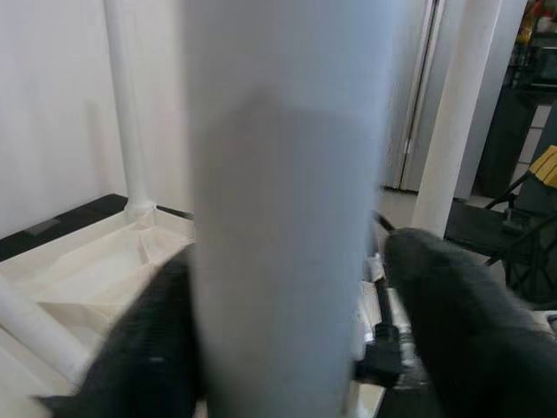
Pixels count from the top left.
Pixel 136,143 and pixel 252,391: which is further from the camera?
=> Pixel 136,143
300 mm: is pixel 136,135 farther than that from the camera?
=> Yes
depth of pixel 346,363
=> 70 mm
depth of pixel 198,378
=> 66 mm
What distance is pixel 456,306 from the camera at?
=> 65 mm
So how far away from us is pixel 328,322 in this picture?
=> 62 mm
